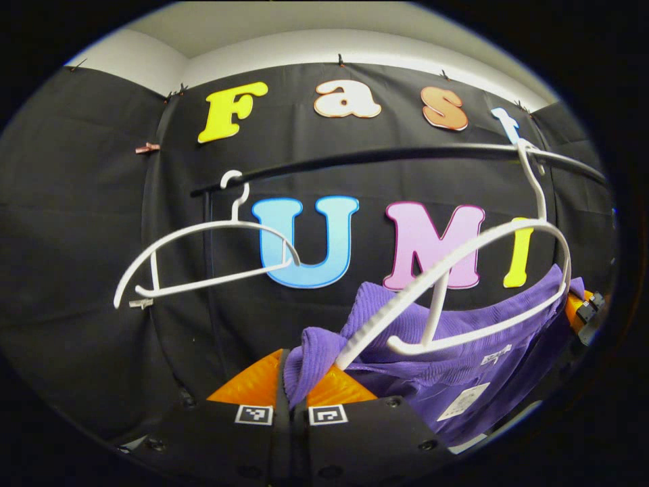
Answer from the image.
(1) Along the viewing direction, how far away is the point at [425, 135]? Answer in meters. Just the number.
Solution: 0.613
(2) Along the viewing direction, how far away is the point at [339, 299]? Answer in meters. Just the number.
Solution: 0.660
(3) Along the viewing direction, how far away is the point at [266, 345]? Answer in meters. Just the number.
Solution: 0.679
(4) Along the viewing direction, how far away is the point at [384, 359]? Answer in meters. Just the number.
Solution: 0.146
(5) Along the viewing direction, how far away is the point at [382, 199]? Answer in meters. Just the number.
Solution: 0.635
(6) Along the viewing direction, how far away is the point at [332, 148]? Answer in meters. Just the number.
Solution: 0.638
